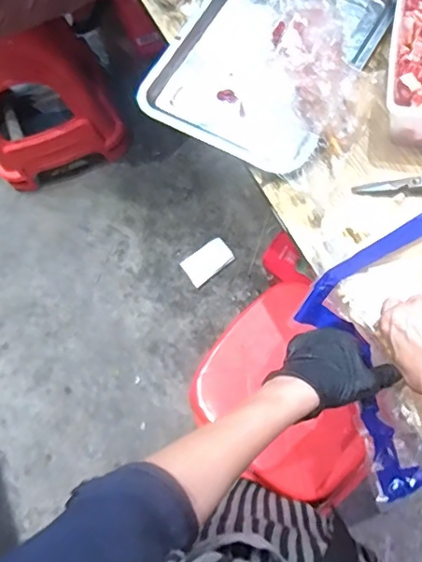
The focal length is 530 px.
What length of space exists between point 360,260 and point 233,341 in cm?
29.4

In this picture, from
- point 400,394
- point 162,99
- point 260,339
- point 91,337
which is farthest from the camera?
point 91,337

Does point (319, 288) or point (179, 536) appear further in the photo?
point (319, 288)

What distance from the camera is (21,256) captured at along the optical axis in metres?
1.484

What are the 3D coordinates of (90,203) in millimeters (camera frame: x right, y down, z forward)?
(-322, -213, 1475)

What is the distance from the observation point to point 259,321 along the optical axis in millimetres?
817

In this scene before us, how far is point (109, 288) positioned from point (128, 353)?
0.593 feet

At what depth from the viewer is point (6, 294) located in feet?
4.688

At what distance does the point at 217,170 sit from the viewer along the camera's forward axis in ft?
4.792

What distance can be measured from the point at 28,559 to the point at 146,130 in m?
1.266

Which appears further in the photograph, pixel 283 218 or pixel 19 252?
pixel 19 252

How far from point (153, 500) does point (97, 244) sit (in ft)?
3.730

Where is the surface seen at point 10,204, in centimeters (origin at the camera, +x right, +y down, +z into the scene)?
(-53.6, -20.9, 150.4)

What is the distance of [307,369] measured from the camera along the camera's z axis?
1.633 feet

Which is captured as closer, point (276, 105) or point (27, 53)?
point (276, 105)

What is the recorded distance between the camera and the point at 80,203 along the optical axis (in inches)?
58.36

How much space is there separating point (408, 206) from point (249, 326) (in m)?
0.307

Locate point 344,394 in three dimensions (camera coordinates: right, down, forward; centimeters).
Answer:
(12.4, 10.5, 49.3)

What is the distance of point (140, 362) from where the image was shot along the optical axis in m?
1.323

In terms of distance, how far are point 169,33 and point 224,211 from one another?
67.8 centimetres

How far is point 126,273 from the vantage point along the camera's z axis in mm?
1400

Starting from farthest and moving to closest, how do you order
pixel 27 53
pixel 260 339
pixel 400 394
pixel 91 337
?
pixel 91 337, pixel 27 53, pixel 260 339, pixel 400 394

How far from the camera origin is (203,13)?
0.740 m
